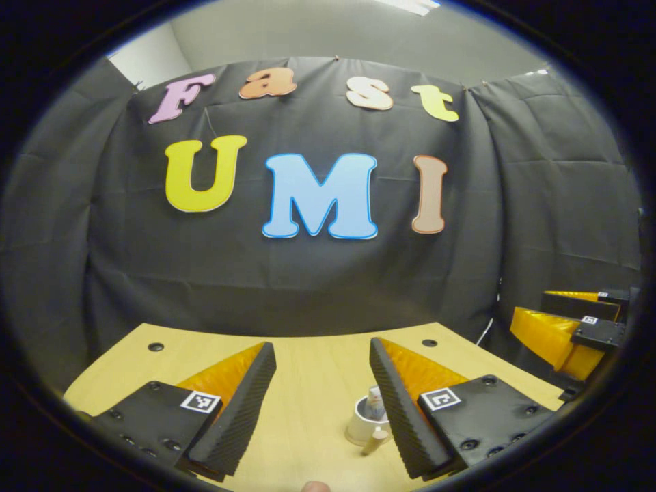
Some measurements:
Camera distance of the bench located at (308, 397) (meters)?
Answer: 0.402 meters from the camera.
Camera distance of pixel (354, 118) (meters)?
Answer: 0.593 meters from the camera.
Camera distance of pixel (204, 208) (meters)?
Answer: 0.563 meters from the camera.
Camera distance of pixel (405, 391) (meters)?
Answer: 0.070 meters from the camera.
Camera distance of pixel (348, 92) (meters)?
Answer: 0.577 meters from the camera.
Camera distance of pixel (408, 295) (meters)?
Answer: 0.709 meters from the camera.
